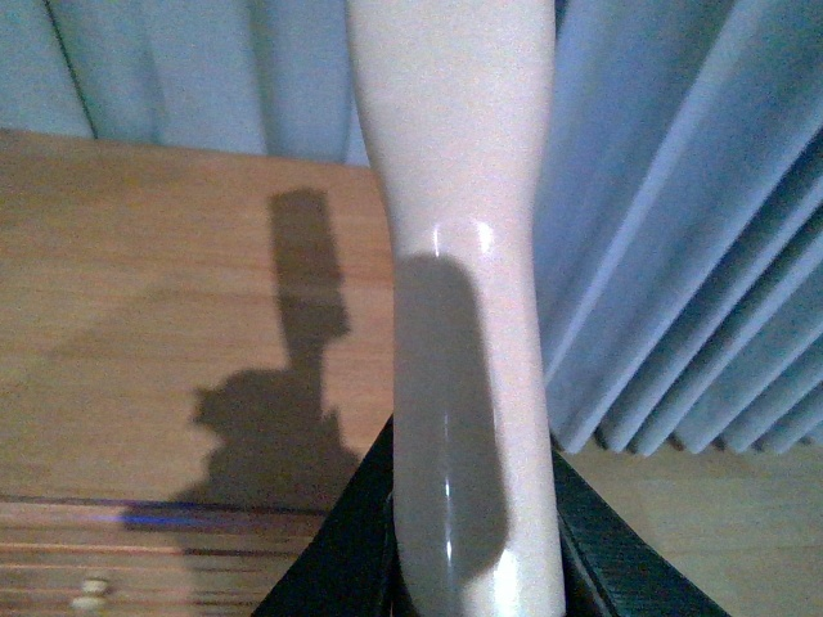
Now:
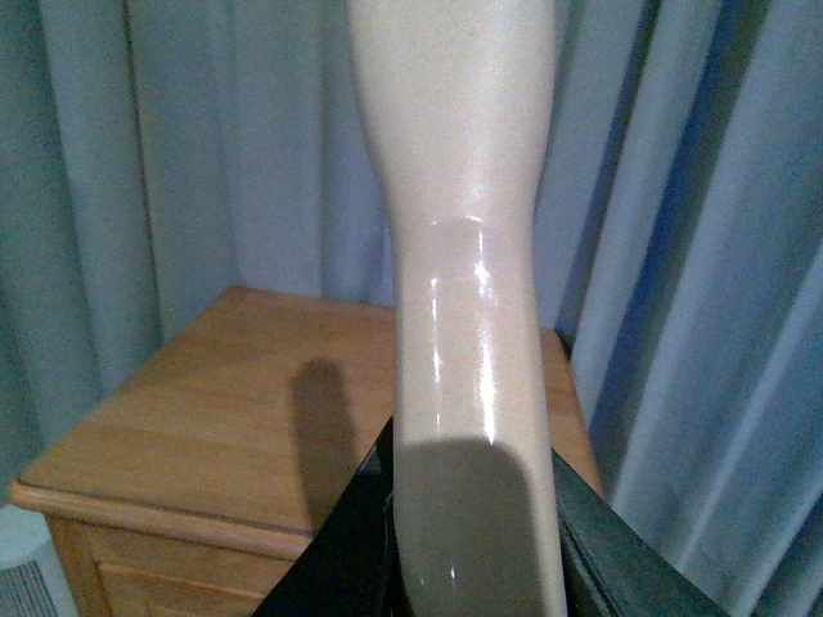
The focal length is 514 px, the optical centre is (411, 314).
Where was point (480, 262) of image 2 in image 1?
moved
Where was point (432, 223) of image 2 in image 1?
moved
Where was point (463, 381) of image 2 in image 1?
moved
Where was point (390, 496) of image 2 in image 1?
on the gripper
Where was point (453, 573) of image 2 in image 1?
moved
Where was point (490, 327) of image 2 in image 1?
moved
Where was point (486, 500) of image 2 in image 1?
moved
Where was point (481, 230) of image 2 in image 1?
moved
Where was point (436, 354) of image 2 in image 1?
moved
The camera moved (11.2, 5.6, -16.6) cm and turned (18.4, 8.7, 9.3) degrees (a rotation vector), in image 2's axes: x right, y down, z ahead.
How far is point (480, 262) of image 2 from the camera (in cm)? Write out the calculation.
In image 1: it moved, so can't triangulate
Depth: about 7.7 cm
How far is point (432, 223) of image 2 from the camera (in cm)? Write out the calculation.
In image 1: it moved, so can't triangulate
Depth: about 8.0 cm
